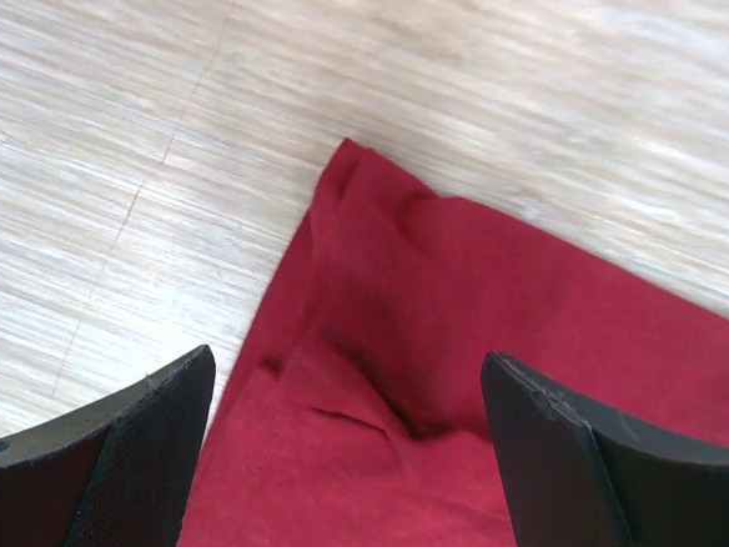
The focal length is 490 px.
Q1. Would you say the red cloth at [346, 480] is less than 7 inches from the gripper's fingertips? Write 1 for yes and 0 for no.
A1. 1

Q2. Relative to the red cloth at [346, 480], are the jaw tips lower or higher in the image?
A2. higher

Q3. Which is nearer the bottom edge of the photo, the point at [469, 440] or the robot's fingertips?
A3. the point at [469, 440]

